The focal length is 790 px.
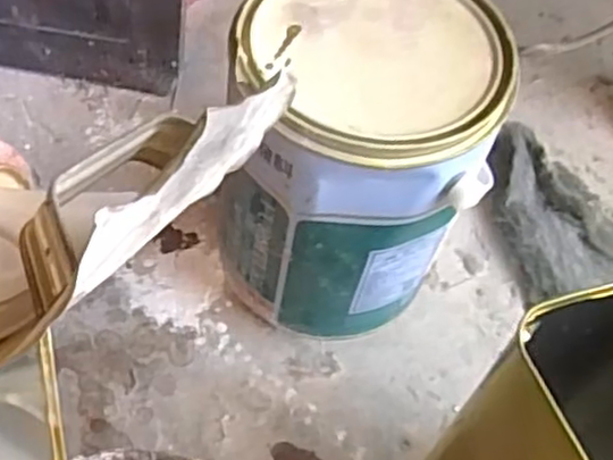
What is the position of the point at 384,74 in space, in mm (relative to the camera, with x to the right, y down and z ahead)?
(43, -87, 447)

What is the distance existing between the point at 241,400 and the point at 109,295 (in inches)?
5.05

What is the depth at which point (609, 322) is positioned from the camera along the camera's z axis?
36.9 cm

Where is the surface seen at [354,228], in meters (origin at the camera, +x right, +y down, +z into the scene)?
(0.028, -0.001, 0.467)

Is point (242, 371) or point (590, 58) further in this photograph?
point (590, 58)

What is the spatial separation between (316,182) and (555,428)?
0.677ft

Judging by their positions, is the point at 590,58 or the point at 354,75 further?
the point at 590,58

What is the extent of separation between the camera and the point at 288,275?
52.1cm

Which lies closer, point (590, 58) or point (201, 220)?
point (201, 220)

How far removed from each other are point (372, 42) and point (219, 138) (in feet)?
0.91

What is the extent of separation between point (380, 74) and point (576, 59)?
403 mm

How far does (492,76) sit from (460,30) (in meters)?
0.04

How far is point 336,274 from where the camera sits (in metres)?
0.51

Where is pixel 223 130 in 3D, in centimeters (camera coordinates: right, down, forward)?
(-2.2, -2.6, 20.4)

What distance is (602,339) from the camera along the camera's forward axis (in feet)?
1.25

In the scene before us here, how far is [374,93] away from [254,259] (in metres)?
0.16

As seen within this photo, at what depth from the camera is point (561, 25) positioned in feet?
2.69

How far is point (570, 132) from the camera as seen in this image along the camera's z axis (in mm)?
726

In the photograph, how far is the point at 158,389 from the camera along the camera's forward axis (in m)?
0.55

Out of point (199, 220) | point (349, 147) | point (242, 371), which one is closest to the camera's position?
point (349, 147)

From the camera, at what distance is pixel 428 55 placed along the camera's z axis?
459 mm

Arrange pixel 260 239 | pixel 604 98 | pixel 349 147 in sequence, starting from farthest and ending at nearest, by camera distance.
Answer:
pixel 604 98 > pixel 260 239 > pixel 349 147

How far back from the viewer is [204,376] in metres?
0.56
